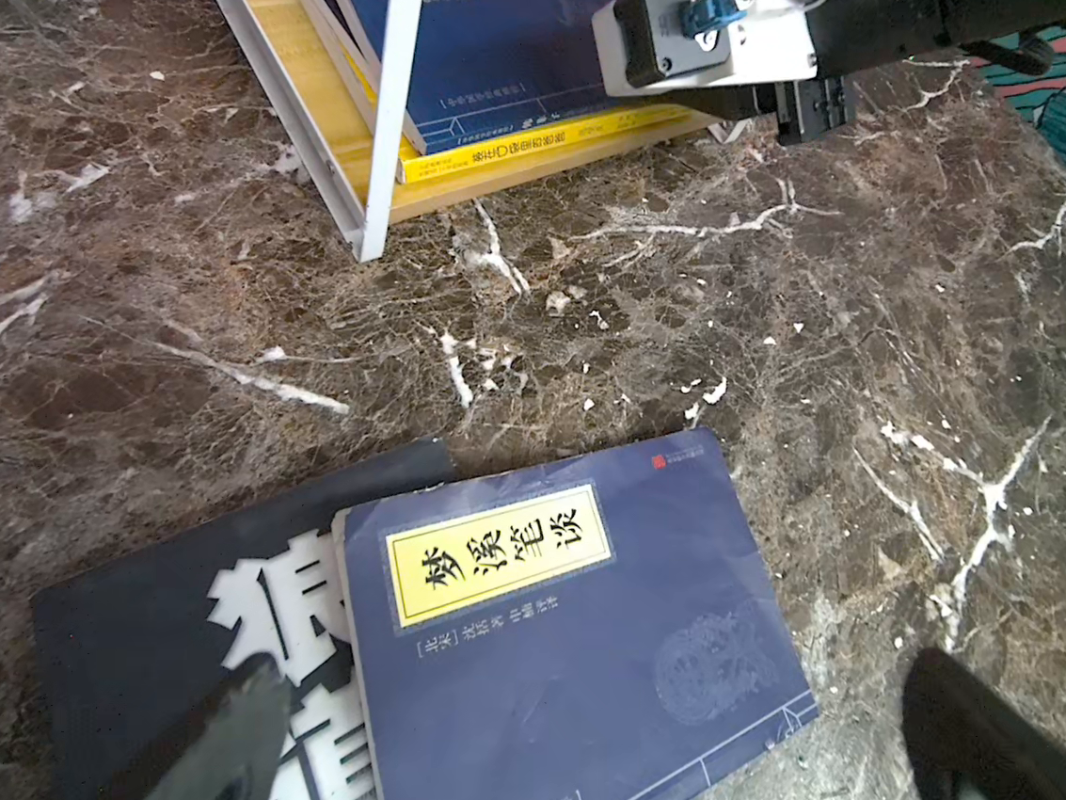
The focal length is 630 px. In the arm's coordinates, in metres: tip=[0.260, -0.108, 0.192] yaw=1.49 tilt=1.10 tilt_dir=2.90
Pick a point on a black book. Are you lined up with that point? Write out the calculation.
Black book: at (146, 635)
Where the gripper would land, going straight down: (447, 750)
Gap right in the image ≈ -0.103 m
Gap up in the image ≈ 0.031 m
Image right, in the arm's axes = (cos(yaw), sin(yaw)) = (cos(1.49), sin(1.49)) = (0.081, 0.997)
Image up, in the arm's axes = (-sin(yaw), cos(yaw)) = (-0.997, 0.081)
Move = gap right × image right + gap up × image up = -0.103 × (0.081, 0.997) + 0.031 × (-0.997, 0.081) = (-0.039, -0.100) m
New position = tip + move = (0.260, -0.108) + (-0.039, -0.100) = (0.221, -0.208) m
Length of the move = √((-0.039)² + (-0.100)²) = 0.107 m
Lined up (within 0.02 m)? 0.107 ≥ 0.02, so no
